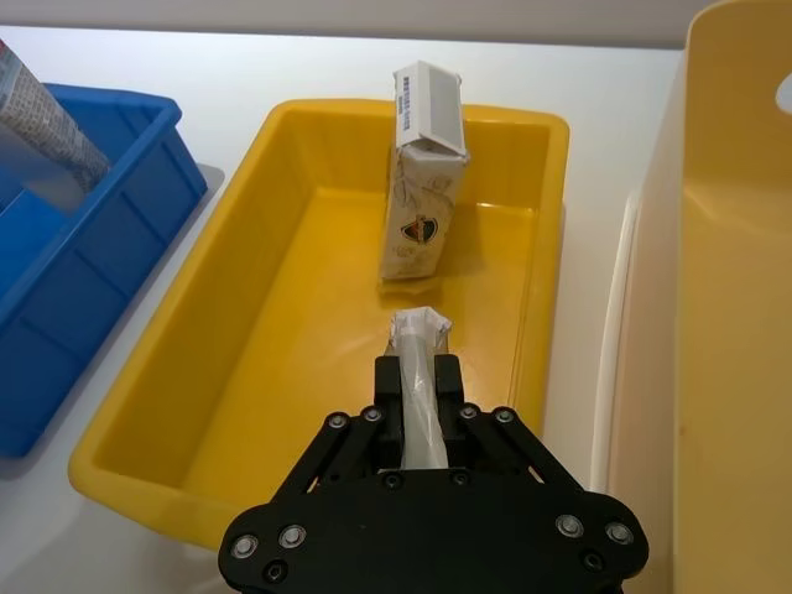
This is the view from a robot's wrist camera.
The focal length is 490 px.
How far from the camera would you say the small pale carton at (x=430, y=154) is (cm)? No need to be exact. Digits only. 22
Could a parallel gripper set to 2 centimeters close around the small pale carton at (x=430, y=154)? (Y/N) N.
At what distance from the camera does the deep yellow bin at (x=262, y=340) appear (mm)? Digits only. 294
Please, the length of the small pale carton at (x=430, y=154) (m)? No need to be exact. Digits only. 0.11
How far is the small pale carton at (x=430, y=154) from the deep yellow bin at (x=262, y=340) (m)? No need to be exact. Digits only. 0.15
